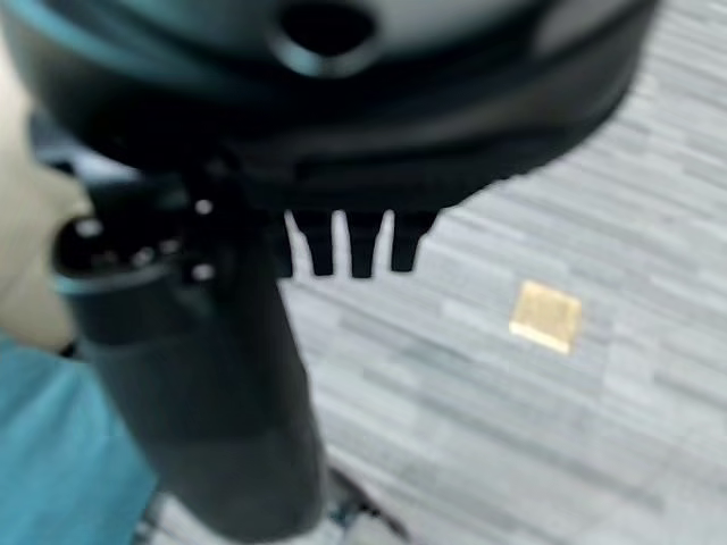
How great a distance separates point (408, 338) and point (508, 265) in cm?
25.3

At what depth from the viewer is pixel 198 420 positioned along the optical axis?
0.08 metres

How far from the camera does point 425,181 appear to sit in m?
0.06

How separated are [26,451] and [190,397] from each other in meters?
0.47

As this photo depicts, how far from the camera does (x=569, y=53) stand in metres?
0.05

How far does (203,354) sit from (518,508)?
626 millimetres

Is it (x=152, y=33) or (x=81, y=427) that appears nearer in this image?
(x=152, y=33)

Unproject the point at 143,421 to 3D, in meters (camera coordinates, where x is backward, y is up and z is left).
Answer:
(-0.076, -0.031, 0.048)

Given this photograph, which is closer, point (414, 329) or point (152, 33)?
point (152, 33)

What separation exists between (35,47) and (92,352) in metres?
0.05

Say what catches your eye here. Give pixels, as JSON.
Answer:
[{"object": "small yellowish square", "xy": [544, 317]}]

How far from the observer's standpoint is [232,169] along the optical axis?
0.204 ft

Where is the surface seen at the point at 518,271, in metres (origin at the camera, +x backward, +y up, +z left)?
(-0.675, 0.022, -0.309)

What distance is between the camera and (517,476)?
0.54 meters

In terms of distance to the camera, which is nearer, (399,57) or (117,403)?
(399,57)

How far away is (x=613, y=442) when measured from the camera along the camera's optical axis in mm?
558

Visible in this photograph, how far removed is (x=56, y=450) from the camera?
15.42 inches

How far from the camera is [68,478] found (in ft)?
1.32
